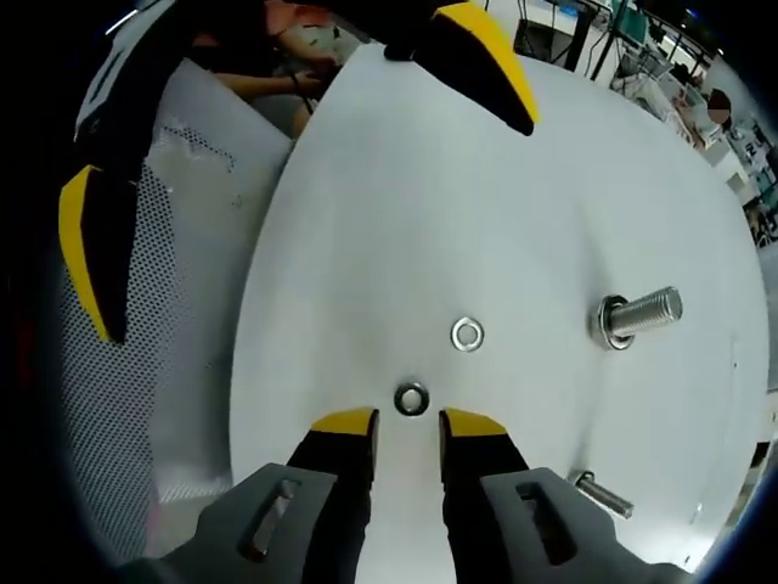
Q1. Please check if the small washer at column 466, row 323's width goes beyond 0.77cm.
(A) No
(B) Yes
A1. (B) Yes

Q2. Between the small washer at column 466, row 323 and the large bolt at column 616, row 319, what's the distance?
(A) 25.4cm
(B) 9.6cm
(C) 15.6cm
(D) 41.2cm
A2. (B) 9.6cm

